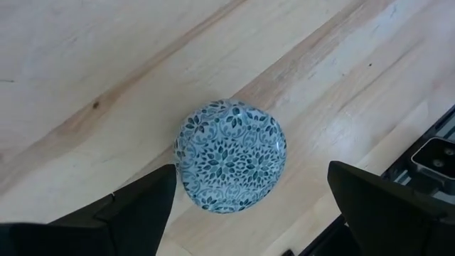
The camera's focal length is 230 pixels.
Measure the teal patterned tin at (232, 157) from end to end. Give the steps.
True span ≈ 6.4 cm
Endpoints: (209, 102), (253, 205)
Apparent span = √((253 - 209)² + (205 - 102)²) = 112 px
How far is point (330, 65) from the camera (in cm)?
17.6
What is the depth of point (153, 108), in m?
0.131
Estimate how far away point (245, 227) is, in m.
0.192
